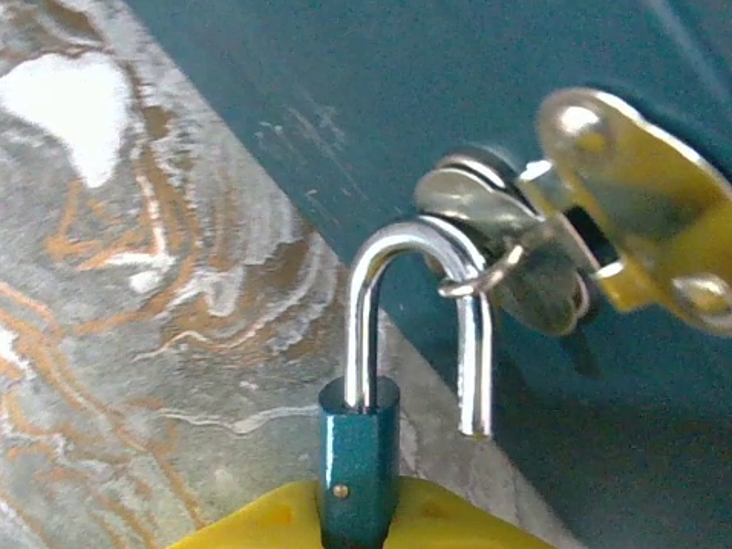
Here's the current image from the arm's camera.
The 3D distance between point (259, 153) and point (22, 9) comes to 0.04 m.
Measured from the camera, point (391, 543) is 0.07 m away.
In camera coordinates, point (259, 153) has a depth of 0.10 m.
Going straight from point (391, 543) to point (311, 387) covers 0.03 m.
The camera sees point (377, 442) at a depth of 0.08 m.
